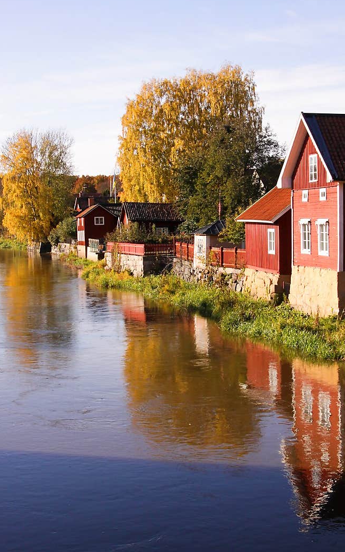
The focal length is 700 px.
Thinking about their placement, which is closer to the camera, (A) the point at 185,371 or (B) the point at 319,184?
(A) the point at 185,371

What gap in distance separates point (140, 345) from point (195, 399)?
7.42 metres

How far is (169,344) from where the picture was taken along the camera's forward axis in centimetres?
2587

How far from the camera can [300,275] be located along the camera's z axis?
2730cm

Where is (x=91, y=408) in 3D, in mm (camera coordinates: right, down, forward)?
(-2005, 3303, 17409)

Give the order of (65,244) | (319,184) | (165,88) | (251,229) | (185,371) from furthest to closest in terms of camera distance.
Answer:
(65,244) → (165,88) → (251,229) → (319,184) → (185,371)

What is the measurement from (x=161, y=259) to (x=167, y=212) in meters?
8.67

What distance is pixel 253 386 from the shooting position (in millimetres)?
19554

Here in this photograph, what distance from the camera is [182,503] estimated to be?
11.8m

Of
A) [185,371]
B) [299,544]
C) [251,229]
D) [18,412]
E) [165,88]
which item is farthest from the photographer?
[165,88]

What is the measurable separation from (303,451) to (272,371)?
22.7 ft

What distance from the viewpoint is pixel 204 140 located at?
5962 centimetres

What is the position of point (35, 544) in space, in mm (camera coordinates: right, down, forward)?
(-2052, 4012, 10434)

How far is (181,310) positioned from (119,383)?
14.8 m

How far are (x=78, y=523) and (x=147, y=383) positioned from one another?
29.4 ft

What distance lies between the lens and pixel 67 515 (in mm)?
11431

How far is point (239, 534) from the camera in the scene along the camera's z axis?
35.0 ft

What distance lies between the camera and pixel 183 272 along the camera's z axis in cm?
4129

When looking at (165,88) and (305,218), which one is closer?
(305,218)

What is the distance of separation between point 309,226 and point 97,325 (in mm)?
9887

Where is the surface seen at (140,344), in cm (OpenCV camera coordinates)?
(-119, 251, 2567)

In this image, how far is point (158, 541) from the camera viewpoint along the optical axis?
10.5m

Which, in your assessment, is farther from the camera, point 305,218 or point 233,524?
point 305,218
